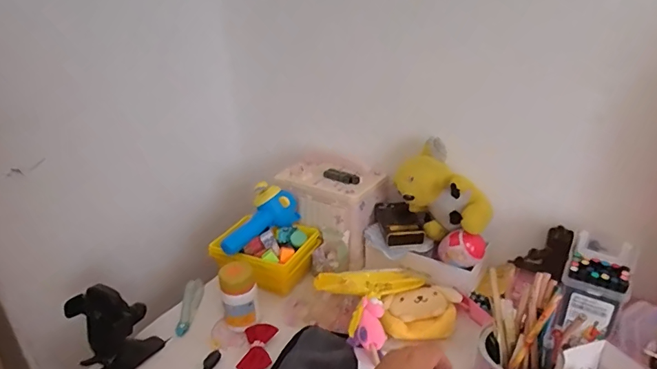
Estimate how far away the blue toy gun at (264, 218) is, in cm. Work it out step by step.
Opposite edges: (275, 185), (231, 255)
Physical size ≈ 13.3 cm
Size in the image = √((275 − 231)² + (255 − 185)²) = 83 px
Focal length ≈ 440 px
Depth = focal length × physical size ÷ size in the image = 440 × 13.3 ÷ 83 = 70.5 cm
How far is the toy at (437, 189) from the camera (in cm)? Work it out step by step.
Opposite edges: (414, 155), (477, 234)
Physical size ≈ 15.0 cm
Size in the image = √((477 − 414)² + (234 − 155)²) = 101 px
Depth = focal length × physical size ÷ size in the image = 440 × 15.0 ÷ 101 = 65.3 cm
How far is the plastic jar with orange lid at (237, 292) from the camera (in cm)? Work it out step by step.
Opposite edges: (233, 261), (244, 330)
Physical size ≈ 9.9 cm
Size in the image = √((244 − 233)² + (330 − 261)²) = 70 px
Depth = focal length × physical size ÷ size in the image = 440 × 9.9 ÷ 70 = 62.2 cm
